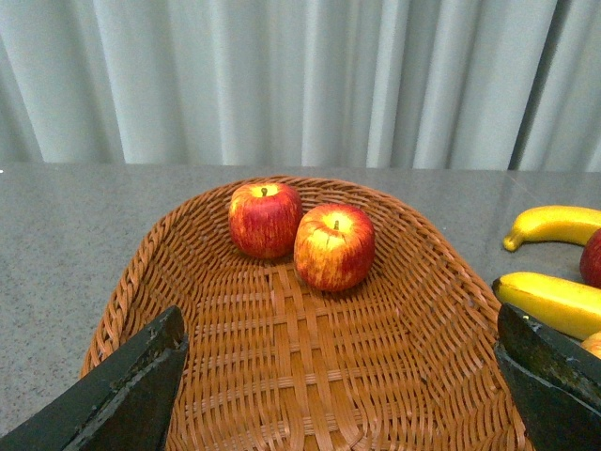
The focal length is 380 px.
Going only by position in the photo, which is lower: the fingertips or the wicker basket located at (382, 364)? the wicker basket located at (382, 364)
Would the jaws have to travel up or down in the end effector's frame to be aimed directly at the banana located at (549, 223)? down
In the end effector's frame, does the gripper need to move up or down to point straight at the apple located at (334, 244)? down
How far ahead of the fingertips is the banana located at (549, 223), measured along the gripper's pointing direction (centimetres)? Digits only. 28.4
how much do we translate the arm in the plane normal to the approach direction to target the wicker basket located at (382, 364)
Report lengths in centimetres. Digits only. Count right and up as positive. (+4.8, -14.0)
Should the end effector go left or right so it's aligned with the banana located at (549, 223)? right
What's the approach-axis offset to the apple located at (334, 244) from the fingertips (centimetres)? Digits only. 16.6
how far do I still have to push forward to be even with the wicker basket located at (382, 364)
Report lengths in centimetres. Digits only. 10.1
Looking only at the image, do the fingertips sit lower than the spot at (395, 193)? yes
